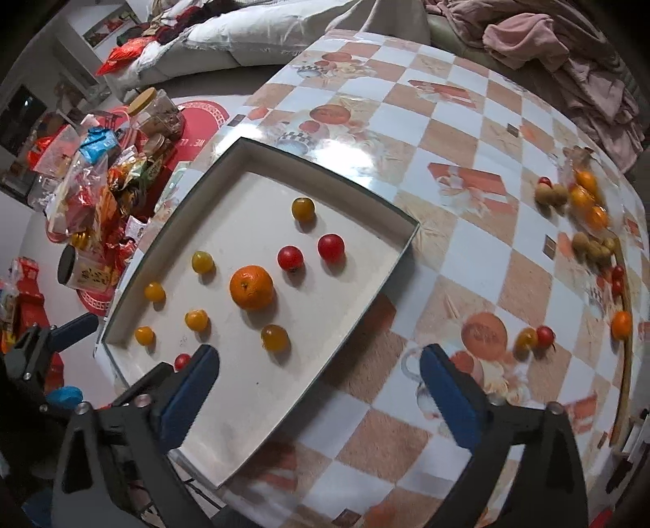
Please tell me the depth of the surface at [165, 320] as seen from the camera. ~227 mm
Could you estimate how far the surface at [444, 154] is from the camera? ~228 mm
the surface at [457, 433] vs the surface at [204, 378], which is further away the surface at [204, 378]
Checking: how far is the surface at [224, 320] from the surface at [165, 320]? ~76 mm
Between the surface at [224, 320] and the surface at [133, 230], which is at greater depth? the surface at [133, 230]
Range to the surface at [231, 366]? ~205 mm
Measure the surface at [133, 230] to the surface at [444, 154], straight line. ~609 mm
